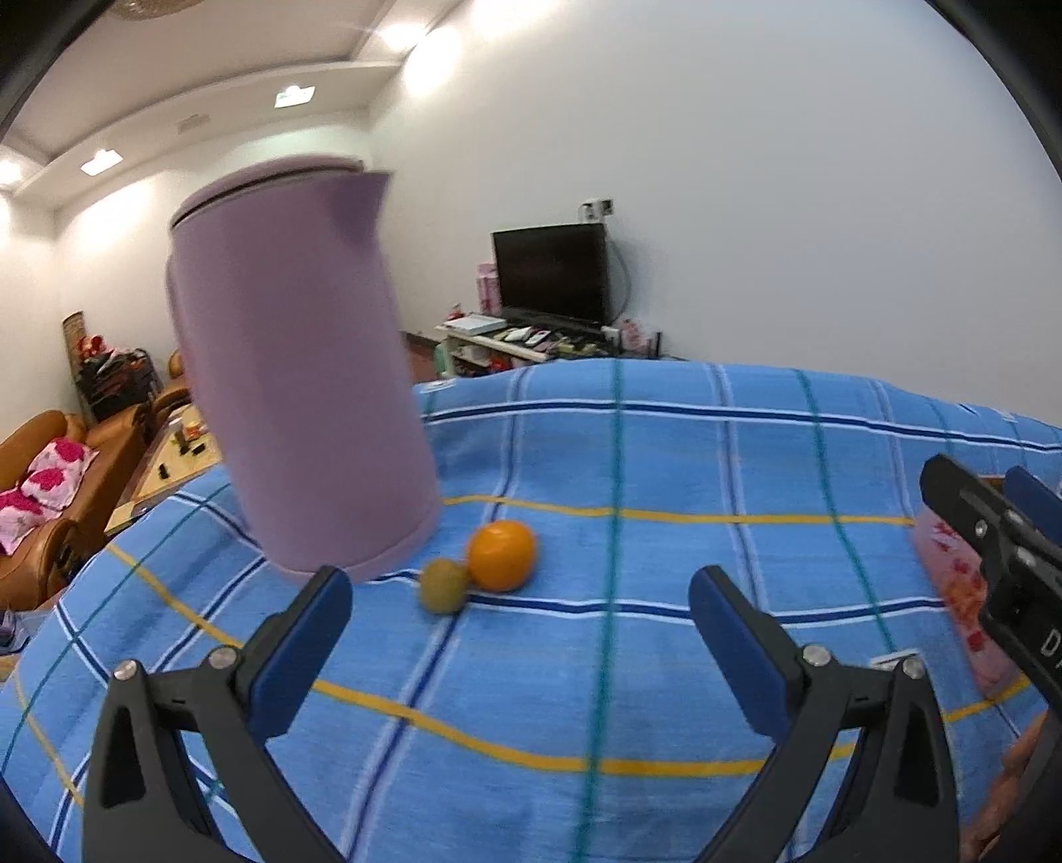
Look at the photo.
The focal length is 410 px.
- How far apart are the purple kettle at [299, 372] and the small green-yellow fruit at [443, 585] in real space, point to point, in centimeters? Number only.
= 12.3
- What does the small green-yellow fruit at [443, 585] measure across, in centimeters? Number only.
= 2.5
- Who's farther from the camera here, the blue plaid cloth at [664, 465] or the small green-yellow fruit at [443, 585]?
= blue plaid cloth
